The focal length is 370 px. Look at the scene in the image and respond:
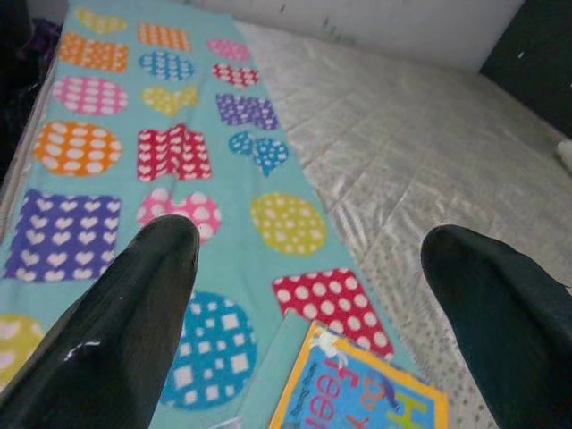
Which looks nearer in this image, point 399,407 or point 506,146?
point 399,407

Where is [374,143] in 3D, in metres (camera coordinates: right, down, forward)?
(0.208, -0.172, 0.875)

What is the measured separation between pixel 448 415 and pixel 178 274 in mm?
457

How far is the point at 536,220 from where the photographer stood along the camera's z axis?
83.7cm

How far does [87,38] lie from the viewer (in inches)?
31.35

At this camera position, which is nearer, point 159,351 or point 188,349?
point 159,351

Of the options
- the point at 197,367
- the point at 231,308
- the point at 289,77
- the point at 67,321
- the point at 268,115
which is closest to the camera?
the point at 67,321

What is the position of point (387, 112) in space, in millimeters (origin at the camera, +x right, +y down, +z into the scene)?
(285, -295, 1044)

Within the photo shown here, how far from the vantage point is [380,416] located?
38.8cm

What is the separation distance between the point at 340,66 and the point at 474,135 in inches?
18.94

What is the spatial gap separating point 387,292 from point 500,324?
1.609ft

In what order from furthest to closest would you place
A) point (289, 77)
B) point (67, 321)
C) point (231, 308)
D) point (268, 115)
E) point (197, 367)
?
point (289, 77)
point (268, 115)
point (231, 308)
point (197, 367)
point (67, 321)

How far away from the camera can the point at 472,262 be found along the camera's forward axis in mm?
81

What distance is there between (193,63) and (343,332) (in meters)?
0.731

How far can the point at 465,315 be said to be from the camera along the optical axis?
0.084 meters

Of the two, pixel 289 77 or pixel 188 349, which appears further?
pixel 289 77

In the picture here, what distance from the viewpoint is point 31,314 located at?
36.6 cm

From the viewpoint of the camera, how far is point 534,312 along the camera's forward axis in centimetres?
6.3

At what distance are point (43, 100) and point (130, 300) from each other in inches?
27.73

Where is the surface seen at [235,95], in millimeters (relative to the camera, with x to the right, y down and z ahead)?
(-121, -274, 832)

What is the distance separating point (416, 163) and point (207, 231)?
0.564m

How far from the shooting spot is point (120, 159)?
567 mm

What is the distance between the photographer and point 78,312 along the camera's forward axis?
0.202 feet
